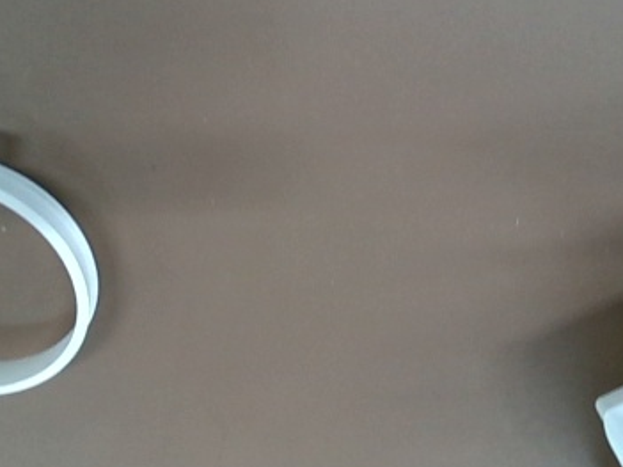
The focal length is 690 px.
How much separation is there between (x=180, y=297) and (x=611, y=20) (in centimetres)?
29.2

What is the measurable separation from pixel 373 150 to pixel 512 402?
0.722 feet

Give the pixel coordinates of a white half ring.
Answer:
(87, 284)

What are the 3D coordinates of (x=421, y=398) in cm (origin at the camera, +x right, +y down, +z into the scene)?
(7.7, 11.6, 48.2)

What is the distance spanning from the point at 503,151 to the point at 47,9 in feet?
0.839

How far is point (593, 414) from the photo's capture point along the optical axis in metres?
0.495

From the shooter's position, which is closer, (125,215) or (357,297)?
(125,215)

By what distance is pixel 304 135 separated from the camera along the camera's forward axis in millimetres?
383

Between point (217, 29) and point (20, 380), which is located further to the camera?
point (20, 380)

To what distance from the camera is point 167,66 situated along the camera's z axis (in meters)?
0.362

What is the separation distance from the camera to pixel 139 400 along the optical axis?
47.3cm

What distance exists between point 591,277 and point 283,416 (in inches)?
8.95

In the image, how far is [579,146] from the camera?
39.3cm

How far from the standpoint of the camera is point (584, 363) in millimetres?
471

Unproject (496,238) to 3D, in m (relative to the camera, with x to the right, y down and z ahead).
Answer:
(0.112, 0.003, 0.420)

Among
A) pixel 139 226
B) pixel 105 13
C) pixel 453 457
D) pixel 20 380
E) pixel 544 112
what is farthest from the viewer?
pixel 453 457

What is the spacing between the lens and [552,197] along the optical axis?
40.8cm

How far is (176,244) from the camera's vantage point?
0.414 metres
